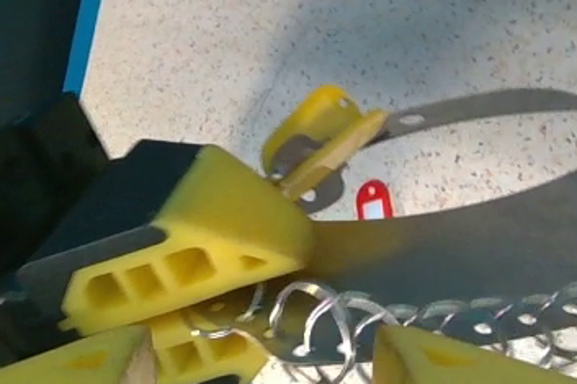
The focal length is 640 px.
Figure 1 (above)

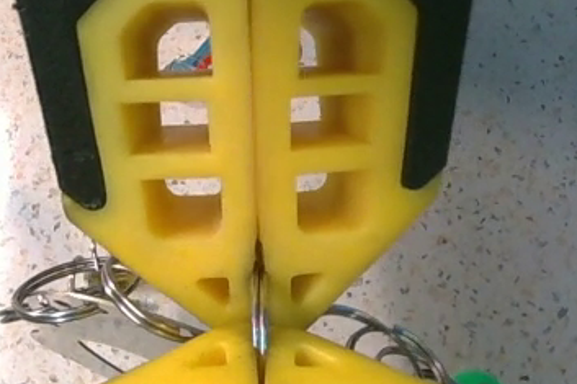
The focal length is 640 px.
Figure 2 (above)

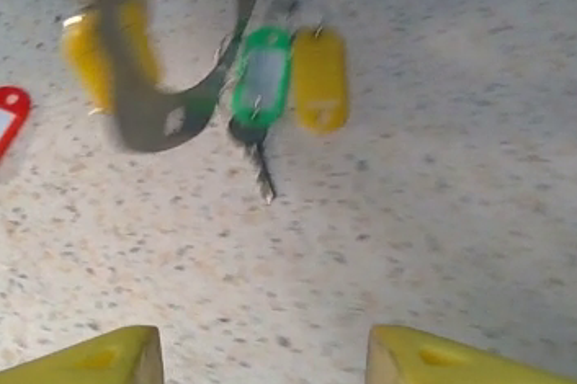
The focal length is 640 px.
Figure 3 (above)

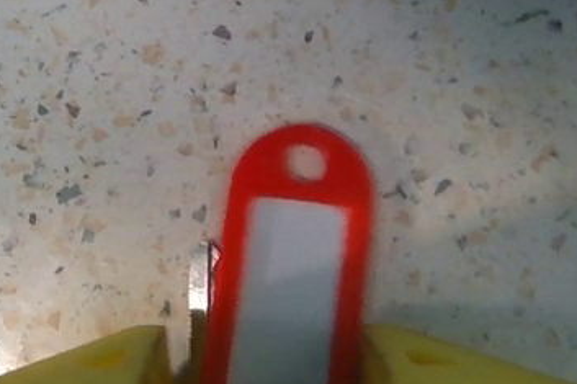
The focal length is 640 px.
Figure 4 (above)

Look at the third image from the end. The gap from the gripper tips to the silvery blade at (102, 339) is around 0.161 metres.
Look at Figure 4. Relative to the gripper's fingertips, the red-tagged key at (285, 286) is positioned 0.003 metres to the right, 0.007 metres up and 0.007 metres forward.
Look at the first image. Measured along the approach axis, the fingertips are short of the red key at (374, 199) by 0.241 metres.
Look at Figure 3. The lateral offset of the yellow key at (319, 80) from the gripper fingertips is 0.025 metres to the right.
